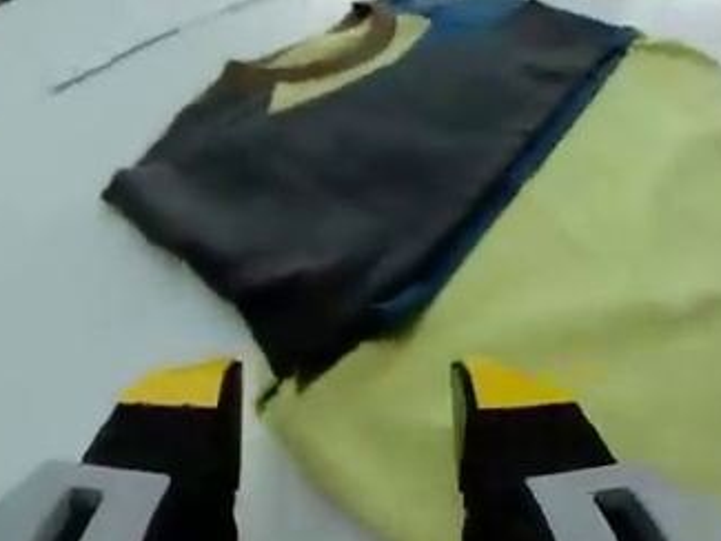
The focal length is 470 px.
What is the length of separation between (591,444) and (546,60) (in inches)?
9.93

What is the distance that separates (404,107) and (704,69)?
0.232 meters

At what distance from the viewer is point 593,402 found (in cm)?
14.0

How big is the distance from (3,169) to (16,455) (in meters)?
0.210

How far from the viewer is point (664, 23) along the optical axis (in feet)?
1.003

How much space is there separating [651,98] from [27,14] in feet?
2.547

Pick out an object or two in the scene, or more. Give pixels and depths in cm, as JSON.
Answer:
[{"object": "yellow template", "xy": [679, 284], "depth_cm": 16.0}, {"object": "folded garment", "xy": [358, 162], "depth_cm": 21.4}]

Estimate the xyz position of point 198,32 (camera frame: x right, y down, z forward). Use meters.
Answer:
(-0.140, -0.199, 0.349)

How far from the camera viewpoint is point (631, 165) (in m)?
0.204

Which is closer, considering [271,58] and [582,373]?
[582,373]

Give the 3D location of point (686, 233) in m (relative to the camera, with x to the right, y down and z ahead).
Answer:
(0.145, -0.008, 0.174)

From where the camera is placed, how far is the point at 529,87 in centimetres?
24.3

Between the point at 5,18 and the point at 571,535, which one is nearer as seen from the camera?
the point at 571,535

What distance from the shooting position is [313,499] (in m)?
0.134

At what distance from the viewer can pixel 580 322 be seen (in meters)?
0.158

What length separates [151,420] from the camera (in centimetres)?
8.7

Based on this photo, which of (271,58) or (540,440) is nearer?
(540,440)

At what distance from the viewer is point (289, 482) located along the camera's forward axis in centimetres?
13.8
